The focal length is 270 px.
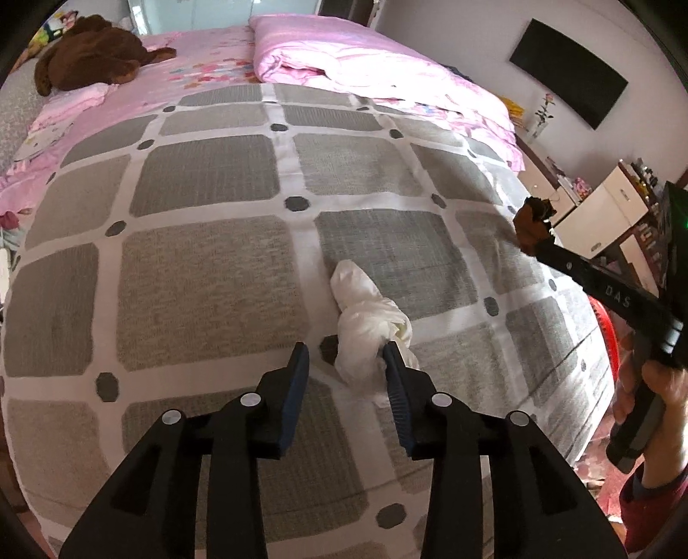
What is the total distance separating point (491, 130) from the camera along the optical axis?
774mm

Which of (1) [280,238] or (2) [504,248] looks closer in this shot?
(1) [280,238]

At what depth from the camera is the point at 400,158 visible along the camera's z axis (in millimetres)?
233

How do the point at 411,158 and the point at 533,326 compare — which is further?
the point at 411,158

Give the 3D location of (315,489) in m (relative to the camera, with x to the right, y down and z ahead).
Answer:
(-0.013, 0.096, 0.099)

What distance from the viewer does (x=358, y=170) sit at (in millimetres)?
205

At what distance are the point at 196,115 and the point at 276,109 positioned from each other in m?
0.086

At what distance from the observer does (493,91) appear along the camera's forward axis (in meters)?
1.516

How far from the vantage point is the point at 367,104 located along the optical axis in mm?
312

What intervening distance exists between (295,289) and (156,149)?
0.182 m

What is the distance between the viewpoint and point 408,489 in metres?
0.108

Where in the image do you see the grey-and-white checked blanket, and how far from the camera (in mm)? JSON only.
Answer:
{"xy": [207, 275], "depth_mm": 132}

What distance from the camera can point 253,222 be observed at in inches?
6.13

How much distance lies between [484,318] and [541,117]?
1918 mm

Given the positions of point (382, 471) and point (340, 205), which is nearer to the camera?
point (382, 471)

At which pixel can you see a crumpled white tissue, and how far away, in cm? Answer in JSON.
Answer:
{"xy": [363, 327], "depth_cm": 11.9}

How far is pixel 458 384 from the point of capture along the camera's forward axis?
0.144m

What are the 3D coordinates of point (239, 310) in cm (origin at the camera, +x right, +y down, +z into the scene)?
(-5.3, 1.2, 12.9)

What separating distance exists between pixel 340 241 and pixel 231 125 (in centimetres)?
16.3
